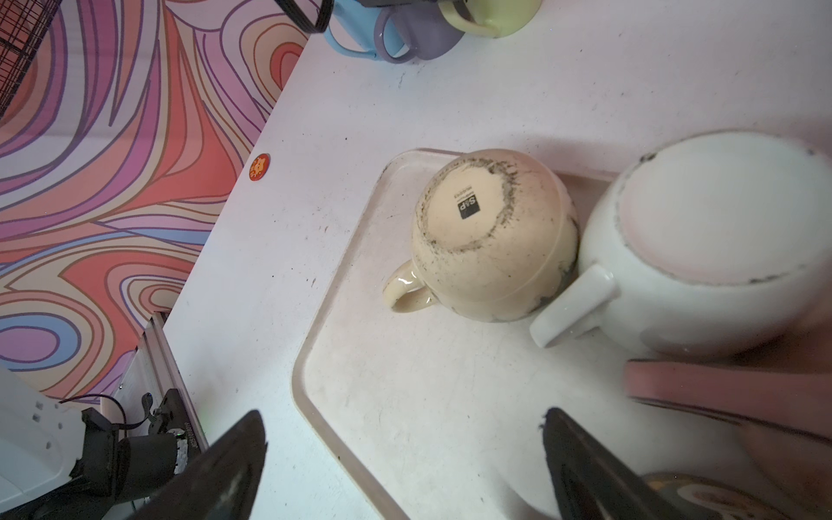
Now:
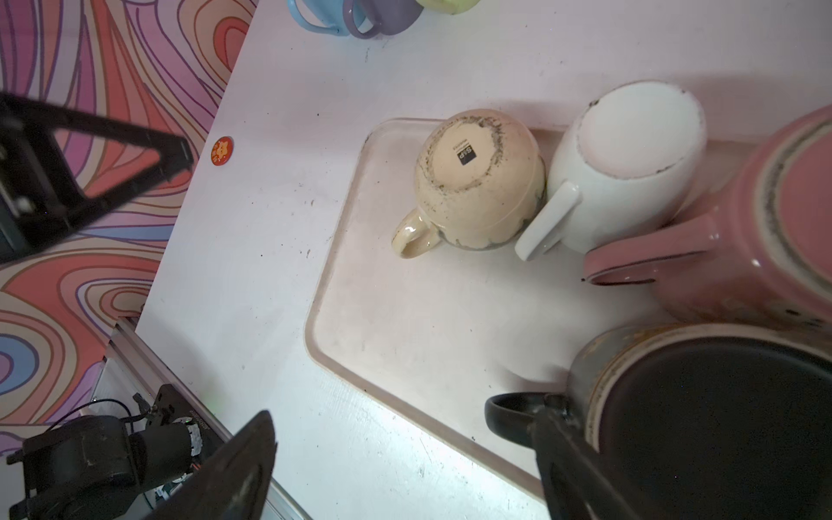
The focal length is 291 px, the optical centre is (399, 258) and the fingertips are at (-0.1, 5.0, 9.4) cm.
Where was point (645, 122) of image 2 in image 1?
[735, 196]
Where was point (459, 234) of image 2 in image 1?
[454, 302]
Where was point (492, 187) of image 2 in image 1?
[495, 253]
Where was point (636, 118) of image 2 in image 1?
[718, 187]
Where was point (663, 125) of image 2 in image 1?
[768, 204]
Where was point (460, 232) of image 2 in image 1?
[455, 300]
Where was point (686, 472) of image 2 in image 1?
out of view
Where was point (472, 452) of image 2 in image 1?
out of view
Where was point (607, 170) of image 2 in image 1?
[660, 264]
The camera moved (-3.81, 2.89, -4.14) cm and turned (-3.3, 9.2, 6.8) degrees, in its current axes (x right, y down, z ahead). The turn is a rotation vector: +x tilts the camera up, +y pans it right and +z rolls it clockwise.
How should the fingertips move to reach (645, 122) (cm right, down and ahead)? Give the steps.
Same point in image 1: (735, 196)
Lens distortion: small, but non-square pixels can throw off triangulation
Depth by eye ≈ 14.6 cm
Right of the camera ≈ 12.4 cm
Down from the camera ≈ -6.4 cm
From the fingertips = (right, down, depth) - fingertips = (12.4, -6.4, 14.6) - (-0.1, 5.0, 9.4) = (12.5, -11.4, 5.2) cm
Is that point where the fingertips would close? no
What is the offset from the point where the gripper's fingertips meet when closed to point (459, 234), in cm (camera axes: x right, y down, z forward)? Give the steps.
Same point in image 1: (454, 302)
Lens distortion: small
Without the rotation = (454, 302) rotated by (3.3, -9.2, -6.8) degrees = (410, 280)
Shift in x = 410 - 459 = -49 px
Pixels from centre = 410 - 399 = 11 px
Depth = (focal length * move right - pixels from centre * move ahead) / shift = (291 * (-3.81) - 11 * (-4.14)) / (-49) = (-1108.71 - (-45.54)) / (-49) = -1063.17 / (-49) = 21.7 cm
Right of the camera = (x - centre x) * depth / focal length = (459 - 399) * 21.7 / 291 = 4.5 cm
Down from the camera = (y - centre y) * depth / focal length = (234 - 258) * 21.7 / 291 = -1.8 cm
From the fingertips = (right, down, depth) - fingertips = (4.5, -1.8, 21.7) - (-0.1, 5.0, 9.4) = (4.6, -6.8, 12.3) cm
Is that point where the fingertips would close? no
